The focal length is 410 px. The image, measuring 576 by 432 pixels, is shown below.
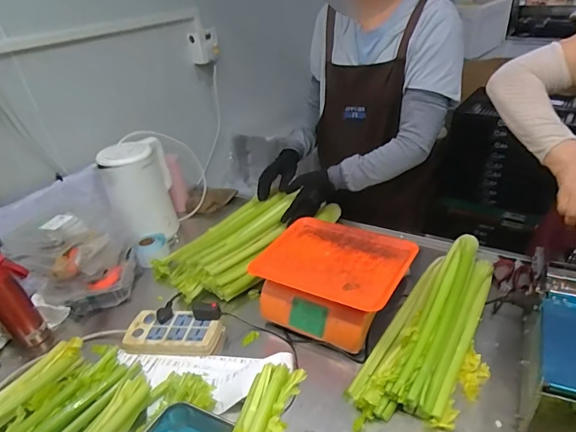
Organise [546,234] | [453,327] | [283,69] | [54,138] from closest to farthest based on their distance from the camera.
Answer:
1. [453,327]
2. [546,234]
3. [54,138]
4. [283,69]

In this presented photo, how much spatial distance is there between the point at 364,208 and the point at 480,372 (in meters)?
0.529

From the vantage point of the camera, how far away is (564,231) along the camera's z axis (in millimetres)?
842

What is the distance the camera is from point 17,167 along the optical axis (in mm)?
939

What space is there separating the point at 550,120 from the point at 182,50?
96.8 centimetres

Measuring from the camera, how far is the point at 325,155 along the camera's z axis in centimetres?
114.7

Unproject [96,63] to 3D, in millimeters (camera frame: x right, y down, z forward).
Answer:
(-456, -358, 1100)

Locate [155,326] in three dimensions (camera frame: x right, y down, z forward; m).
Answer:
(-0.263, 0.225, 0.836)

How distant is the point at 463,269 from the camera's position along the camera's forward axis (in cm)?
78.6

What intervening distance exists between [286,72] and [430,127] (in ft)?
3.020

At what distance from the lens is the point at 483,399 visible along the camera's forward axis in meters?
0.635

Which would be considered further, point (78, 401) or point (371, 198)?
point (371, 198)

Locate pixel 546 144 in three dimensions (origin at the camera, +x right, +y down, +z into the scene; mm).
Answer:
(456, -123, 699)

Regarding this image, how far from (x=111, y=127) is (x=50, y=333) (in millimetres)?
562

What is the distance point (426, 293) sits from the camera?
31.75 inches

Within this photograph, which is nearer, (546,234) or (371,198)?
(546,234)

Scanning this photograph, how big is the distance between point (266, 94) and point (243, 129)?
165 millimetres

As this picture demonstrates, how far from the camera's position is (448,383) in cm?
63.8

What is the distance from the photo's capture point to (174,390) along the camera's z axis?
684 mm

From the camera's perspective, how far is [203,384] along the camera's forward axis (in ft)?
2.248

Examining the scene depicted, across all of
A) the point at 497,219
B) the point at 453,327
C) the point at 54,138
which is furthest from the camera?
the point at 497,219

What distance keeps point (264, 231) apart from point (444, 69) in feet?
1.773
